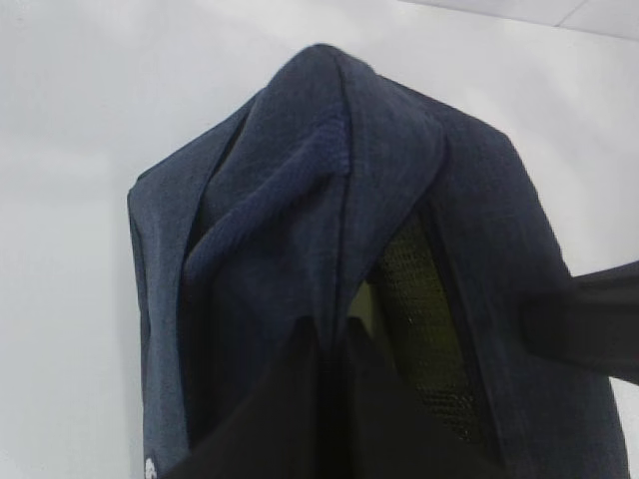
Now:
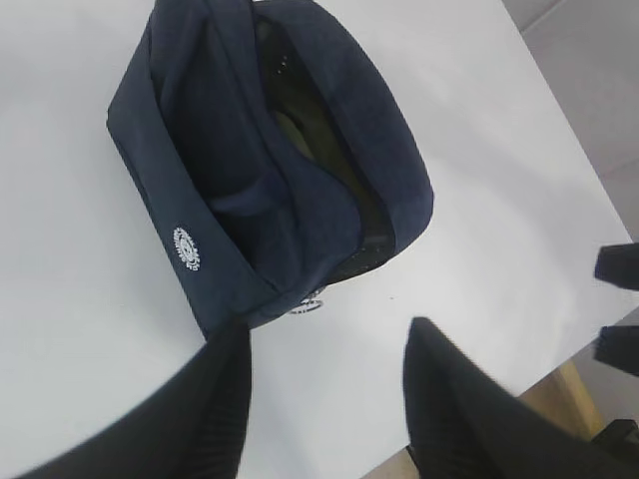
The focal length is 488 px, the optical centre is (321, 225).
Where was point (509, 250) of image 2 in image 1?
out of view
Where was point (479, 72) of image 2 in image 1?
out of view
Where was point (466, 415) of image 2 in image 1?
on the gripper
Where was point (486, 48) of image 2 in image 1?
out of view
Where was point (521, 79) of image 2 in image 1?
out of view
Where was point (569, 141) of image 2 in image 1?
out of view
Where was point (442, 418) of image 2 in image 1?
on the gripper
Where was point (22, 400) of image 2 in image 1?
out of view
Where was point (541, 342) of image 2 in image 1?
out of view
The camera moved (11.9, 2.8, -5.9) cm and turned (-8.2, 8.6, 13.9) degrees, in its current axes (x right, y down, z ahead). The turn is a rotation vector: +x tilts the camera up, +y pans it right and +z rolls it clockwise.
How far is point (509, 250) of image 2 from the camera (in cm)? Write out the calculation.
Same point in image 1: out of view, so can't triangulate
Depth by eye ≈ 52.8 cm
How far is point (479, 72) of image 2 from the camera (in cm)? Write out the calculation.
Same point in image 1: out of view, so can't triangulate
Depth by eye ≈ 59.1 cm
